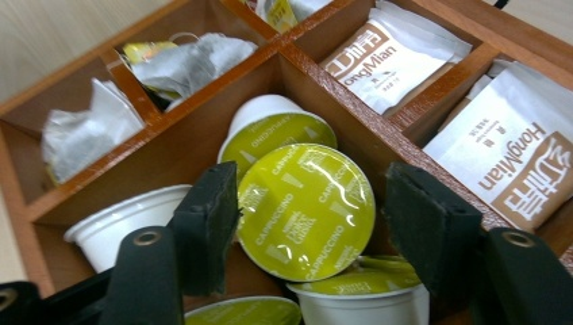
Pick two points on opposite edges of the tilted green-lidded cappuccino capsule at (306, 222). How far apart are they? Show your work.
Physical size ≈ 5.0 cm
Edge pixels: (306, 144), (306, 280)
Apparent size = 280 - 144 = 136 px
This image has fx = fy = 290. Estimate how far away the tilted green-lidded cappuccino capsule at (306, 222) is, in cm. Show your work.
Depth = focal length × physical size / apparent size = 290 × 5.0 / 136 = 10.7 cm
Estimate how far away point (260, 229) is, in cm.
10.4
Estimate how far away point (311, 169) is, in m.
0.11
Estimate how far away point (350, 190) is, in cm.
10.6
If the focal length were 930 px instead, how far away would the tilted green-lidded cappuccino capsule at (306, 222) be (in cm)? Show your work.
Depth = focal length × physical size / apparent size = 930 × 5.0 / 136 = 34.2 cm
